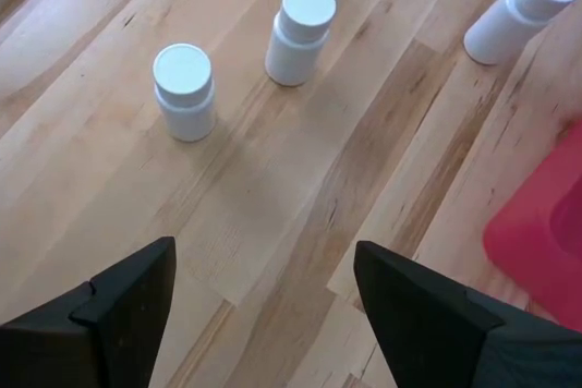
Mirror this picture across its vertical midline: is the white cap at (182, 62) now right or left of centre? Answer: right
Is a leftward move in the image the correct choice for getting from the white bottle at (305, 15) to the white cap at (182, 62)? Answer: yes
